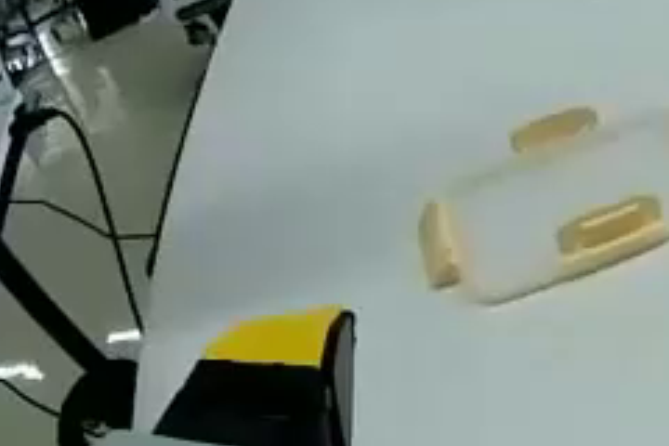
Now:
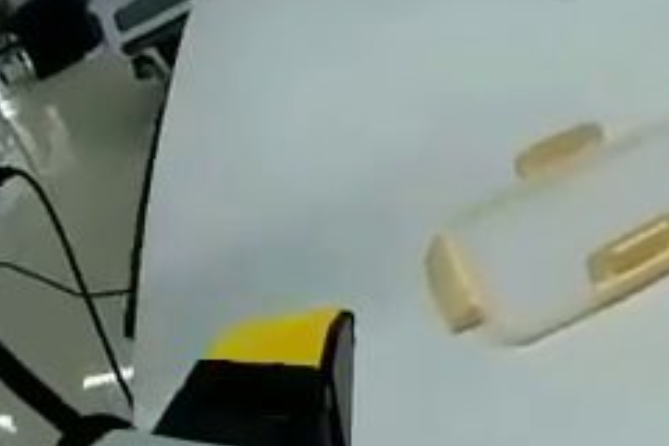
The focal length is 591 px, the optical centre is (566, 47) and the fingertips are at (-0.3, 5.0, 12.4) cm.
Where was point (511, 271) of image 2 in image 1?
[493, 239]
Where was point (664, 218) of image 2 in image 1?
[635, 201]
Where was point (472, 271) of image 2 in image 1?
[456, 234]
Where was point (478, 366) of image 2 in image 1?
[455, 324]
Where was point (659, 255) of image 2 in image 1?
[629, 234]
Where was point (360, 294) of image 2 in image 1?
[358, 250]
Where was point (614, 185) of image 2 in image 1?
[602, 168]
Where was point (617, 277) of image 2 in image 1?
[586, 250]
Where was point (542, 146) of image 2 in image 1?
[539, 124]
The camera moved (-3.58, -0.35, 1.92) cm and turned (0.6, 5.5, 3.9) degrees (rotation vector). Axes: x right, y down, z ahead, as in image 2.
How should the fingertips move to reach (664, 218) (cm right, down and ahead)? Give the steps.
In image 1: (635, 201)
Lens distortion: small
With the camera's turn undone = (635, 201) rotated by (-0.6, -5.5, -3.9) degrees = (589, 203)
Shift in x = 589 - 664 = -75 px
Pixels from centre = 589 - 566 = 23 px
Depth = (focal length * move right - pixels from centre * move ahead) / shift = (591 * (-3.58) - 23 * 1.92) / (-75) = (-2115.78 - 44.16) / (-75) = -2159.94 / (-75) = 28.8 cm
Right of the camera: about 5.0 cm
Down from the camera: about 8.7 cm
Offset = (right, down, depth) - fingertips = (5.0, 8.7, 28.8) - (-0.3, 5.0, 12.4) = (5.3, 3.7, 16.4) cm
Between the fingers? no
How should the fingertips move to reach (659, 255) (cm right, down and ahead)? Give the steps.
In image 1: (629, 234)
Lens distortion: small
With the camera's turn undone = (629, 234) rotated by (-0.6, -5.5, -3.9) degrees = (585, 237)
Shift in x = 585 - 659 = -74 px
Pixels from centre = 585 - 566 = 19 px
Depth = (focal length * move right - pixels from centre * move ahead) / shift = (591 * (-3.58) - 19 * 1.92) / (-74) = (-2115.78 - 36.48) / (-74) = -2152.26 / (-74) = 29.1 cm
Right of the camera: about 4.8 cm
Down from the camera: about 10.8 cm
Offset = (right, down, depth) - fingertips = (4.8, 10.8, 29.1) - (-0.3, 5.0, 12.4) = (5.1, 5.8, 16.7) cm
Between the fingers? no
